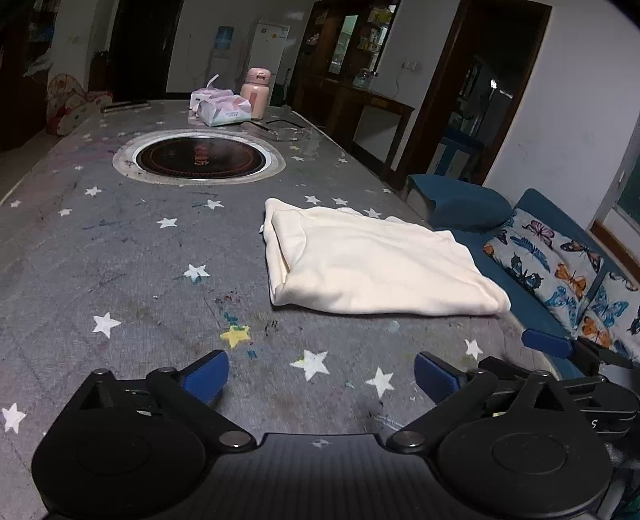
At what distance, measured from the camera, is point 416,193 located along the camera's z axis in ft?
4.135

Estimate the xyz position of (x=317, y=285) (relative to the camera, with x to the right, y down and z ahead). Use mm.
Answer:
(-3, 3, 239)

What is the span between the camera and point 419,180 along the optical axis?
1254 mm

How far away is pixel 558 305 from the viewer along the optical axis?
1017 mm

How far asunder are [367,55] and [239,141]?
10.660ft

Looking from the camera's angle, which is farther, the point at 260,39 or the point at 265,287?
the point at 260,39

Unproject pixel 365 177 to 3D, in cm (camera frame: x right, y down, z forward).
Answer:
(8.5, -20.5, 56.1)

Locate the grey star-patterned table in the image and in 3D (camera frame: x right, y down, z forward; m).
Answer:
(120, 256), at (-0.191, -0.023, 0.235)

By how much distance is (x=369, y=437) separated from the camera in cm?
6.2

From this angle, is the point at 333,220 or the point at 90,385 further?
the point at 333,220

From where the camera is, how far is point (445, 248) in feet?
1.225

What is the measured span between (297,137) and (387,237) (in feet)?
1.518

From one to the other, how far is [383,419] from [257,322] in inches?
4.76

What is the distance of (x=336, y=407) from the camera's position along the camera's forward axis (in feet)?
0.631

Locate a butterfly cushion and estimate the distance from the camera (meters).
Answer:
(560,268), 1.108 meters

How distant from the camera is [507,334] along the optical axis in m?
0.308

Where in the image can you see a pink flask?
(256, 94)

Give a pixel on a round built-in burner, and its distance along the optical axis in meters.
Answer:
(200, 158), 0.456 meters

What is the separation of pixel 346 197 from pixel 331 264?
227 mm

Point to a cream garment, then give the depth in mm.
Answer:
(372, 264), 291 mm

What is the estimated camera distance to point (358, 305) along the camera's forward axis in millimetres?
256
